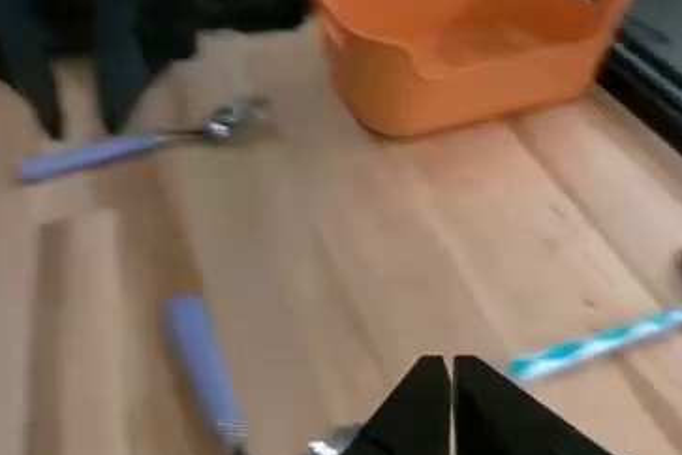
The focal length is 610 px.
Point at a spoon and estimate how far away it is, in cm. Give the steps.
Location: (247, 109)
Opposite edges: (23, 181), (270, 109)
Size in pixels = √((270 - 23)² + (181 - 109)²) = 257 px
Real size ≈ 16.9 cm
Distance = focal length × real size / size in pixels = 610 × 16.9 / 257 = 40.1 cm
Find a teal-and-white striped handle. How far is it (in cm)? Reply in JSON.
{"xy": [540, 363], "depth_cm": 28.2}
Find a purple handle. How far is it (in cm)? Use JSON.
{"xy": [192, 331], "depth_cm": 29.9}
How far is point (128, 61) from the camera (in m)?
0.199
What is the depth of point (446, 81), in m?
0.386
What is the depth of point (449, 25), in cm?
50.5
